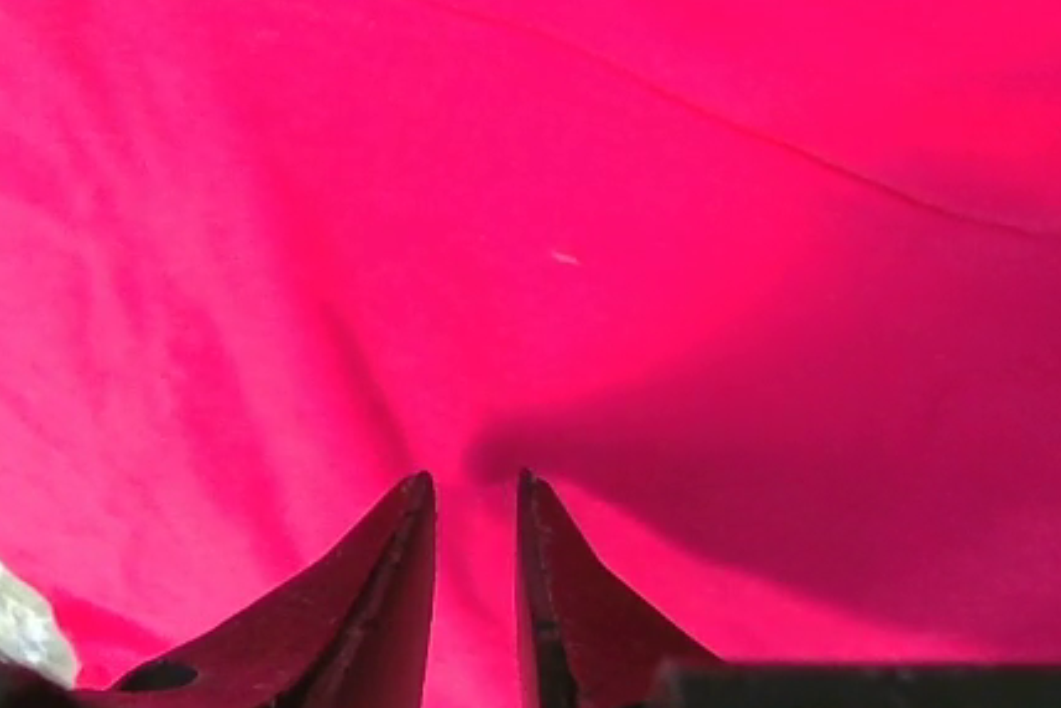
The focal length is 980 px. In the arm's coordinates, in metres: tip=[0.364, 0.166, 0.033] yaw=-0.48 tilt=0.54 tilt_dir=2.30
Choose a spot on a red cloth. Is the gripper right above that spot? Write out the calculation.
Red cloth: at (765, 167)
Going straight down, the gripper lands at: (516, 445)
Gap right in the picture ≈ 0.032 m
Gap up in the picture ≈ 0.057 m
Picture right, in the arm's axes = (cos(yaw), sin(yaw)) = (cos(-0.48), sin(-0.48)) = (0.887, -0.462)
Picture up, in the arm's axes = (-sin(yaw), cos(yaw)) = (0.462, 0.887)
Move = gap right × picture right + gap up × picture up = 0.032 × (0.887, -0.462) + 0.057 × (0.462, 0.887) = (0.055, 0.036) m
New position = tip + move = (0.364, 0.166) + (0.055, 0.036) = (0.419, 0.202) m
Distance to move = √(0.055² + 0.036²) = 0.066 m
Lined up (within 0.02 m)? 0.066 ≥ 0.02, so no
